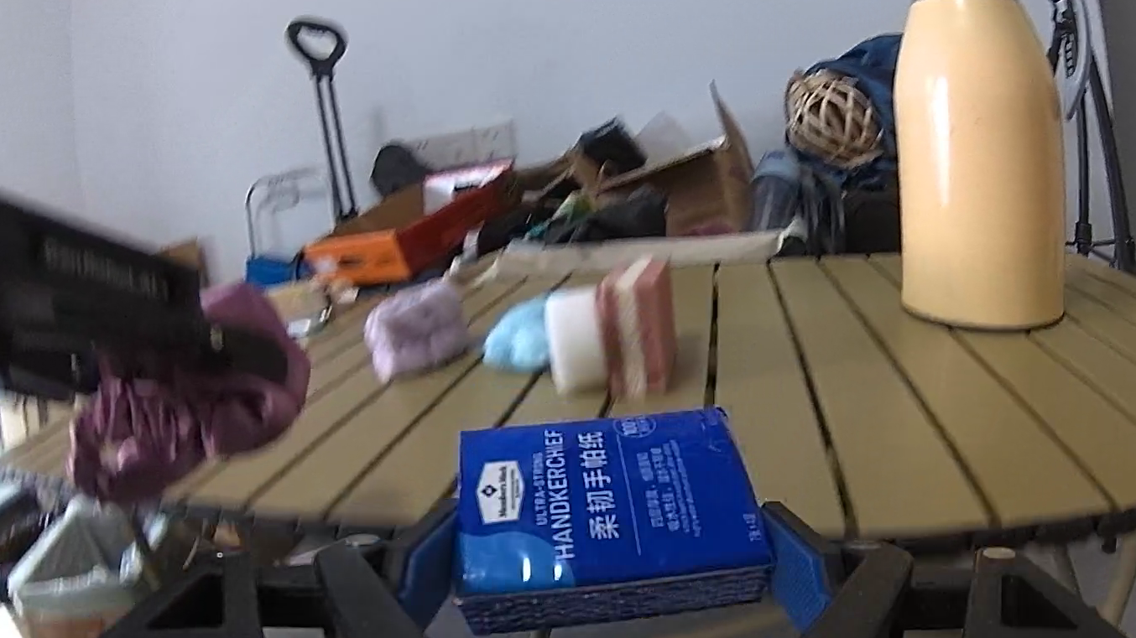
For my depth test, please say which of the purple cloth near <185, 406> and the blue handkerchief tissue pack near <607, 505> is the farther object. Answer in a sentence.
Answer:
As for the purple cloth near <185, 406> and the blue handkerchief tissue pack near <607, 505>, the farther away is the purple cloth.
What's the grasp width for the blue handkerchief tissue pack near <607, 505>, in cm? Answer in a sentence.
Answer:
The width across the blue handkerchief tissue pack near <607, 505> works out to 6.2 centimeters.
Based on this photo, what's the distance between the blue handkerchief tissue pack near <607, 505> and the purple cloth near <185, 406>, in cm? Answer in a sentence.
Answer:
Between the blue handkerchief tissue pack near <607, 505> and the purple cloth near <185, 406>, the distance is 15.2 centimeters.
